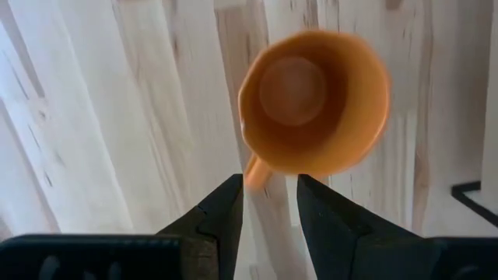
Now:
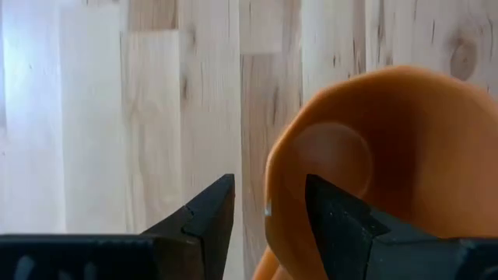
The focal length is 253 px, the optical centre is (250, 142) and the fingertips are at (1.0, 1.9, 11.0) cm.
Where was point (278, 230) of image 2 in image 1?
[256, 137]
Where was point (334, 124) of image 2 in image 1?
[295, 58]
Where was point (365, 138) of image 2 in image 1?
[319, 68]
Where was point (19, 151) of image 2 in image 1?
[61, 114]
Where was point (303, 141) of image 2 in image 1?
[273, 73]
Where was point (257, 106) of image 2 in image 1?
[235, 53]
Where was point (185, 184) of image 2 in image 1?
[191, 122]
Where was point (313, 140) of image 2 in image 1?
[280, 71]
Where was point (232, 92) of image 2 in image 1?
[213, 44]
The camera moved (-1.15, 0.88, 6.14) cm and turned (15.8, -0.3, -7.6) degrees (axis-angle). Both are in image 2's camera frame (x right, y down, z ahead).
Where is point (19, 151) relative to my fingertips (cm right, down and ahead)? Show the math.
In image 1: (61, 114)
Lens distortion: small
Corrected for the turn = (61, 114) rotated by (-15.8, 0.3, 7.6) degrees = (65, 159)
Disparity in x = 65 - 19 = 46 px
Pixels from centre = 65 - 250 = -185 px
Depth = (focal length * move right - pixels from centre * move ahead) / disparity = (253 * (-1.15) - (-185) * 6.14) / 46 = (-290.95 - (-1135.9)) / 46 = 844.95 / 46 = 18.4 cm
Right of the camera ≈ -17.1 cm
Down from the camera ≈ 0.7 cm
Offset = (right, down, depth) - fingertips = (-17.1, 0.7, 18.4) - (1.0, 1.9, 11.0) = (-18.1, -1.2, 7.4) cm
Between the fingers? no
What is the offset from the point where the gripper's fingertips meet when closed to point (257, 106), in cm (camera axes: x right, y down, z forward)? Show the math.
In image 1: (235, 53)
Lens distortion: small
Corrected for the turn = (235, 53) rotated by (-15.8, 0.3, 7.6) degrees = (244, 125)
Disparity in y = 125 - 106 = 19 px
Pixels from centre = 125 - 142 = -17 px
Depth = (focal length * move down - pixels from centre * move ahead) / disparity = (253 * 0.88 - (-17) * 6.14) / 19 = (222.64 - (-104.38)) / 19 = 327.02 / 19 = 17.2 cm
Right of the camera = (x - centre x) * depth / focal length = (257 - 250) * 17.2 / 253 = 0.5 cm
Down from the camera = (y - centre y) * depth / focal length = (106 - 142) * 17.2 / 253 = -2.4 cm
Offset = (right, down, depth) - fingertips = (0.5, -2.4, 17.2) - (1.0, 1.9, 11.0) = (-0.5, -4.3, 6.2) cm
Between the fingers? no
